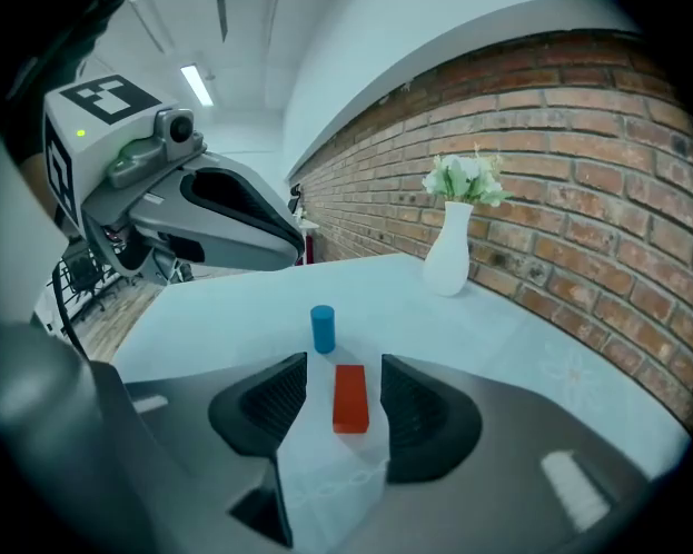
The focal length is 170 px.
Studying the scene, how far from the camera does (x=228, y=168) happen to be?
0.091 m

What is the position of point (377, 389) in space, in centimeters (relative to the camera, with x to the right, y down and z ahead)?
(3.4, 12.4, 16.5)

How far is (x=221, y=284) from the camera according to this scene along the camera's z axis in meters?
0.364

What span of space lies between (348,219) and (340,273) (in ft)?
2.316

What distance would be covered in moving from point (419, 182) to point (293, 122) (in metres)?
2.299

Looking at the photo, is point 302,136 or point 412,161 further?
point 302,136

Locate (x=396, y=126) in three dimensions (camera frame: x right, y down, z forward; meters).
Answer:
(0.203, -0.610, 0.537)

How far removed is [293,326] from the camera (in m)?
0.257

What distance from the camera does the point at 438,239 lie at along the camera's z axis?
13.71 inches

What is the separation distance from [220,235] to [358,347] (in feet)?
0.682

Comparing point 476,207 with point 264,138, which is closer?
point 476,207

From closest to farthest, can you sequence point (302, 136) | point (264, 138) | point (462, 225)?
point (462, 225)
point (302, 136)
point (264, 138)

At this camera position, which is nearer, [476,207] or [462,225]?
[462,225]

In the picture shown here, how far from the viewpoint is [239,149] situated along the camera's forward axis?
2.667m

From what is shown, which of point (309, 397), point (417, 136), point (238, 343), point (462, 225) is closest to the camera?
point (309, 397)

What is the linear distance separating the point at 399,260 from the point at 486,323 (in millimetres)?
343

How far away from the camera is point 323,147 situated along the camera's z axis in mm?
1275

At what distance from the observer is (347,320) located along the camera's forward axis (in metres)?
0.275

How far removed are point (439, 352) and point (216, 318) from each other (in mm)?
367

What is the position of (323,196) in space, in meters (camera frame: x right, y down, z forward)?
(-0.214, -0.738, 1.458)

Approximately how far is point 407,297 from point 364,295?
9.2 cm

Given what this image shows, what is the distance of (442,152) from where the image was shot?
41.2cm

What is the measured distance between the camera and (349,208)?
40.41 inches
